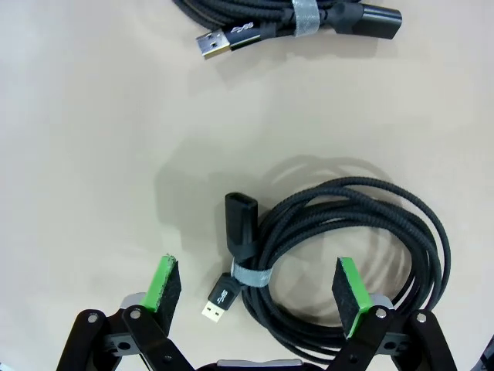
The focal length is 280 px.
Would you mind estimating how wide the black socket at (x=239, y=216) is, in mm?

About 16 mm

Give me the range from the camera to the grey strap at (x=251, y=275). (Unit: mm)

About 147 mm

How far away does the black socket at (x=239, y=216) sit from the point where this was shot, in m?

About 0.133 m

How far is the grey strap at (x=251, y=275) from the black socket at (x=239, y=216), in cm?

About 3.6 cm

